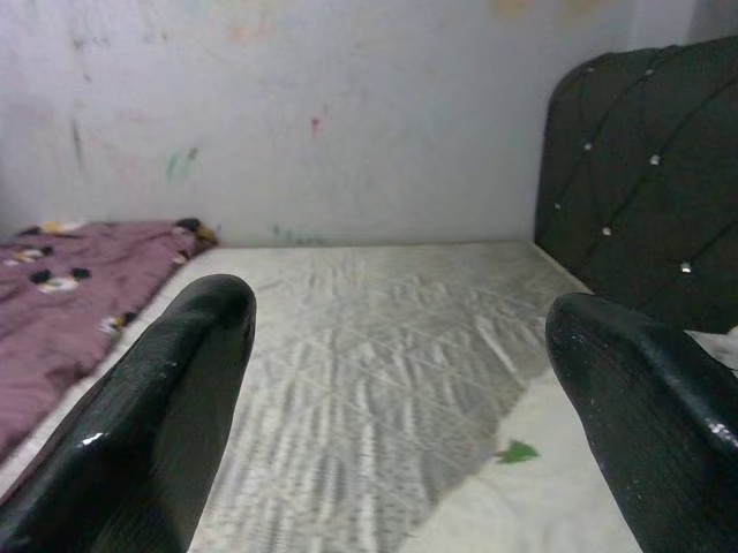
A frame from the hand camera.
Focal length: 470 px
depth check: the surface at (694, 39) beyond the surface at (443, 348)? yes
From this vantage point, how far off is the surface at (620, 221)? 39.7 in
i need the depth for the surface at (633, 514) 2.9 in
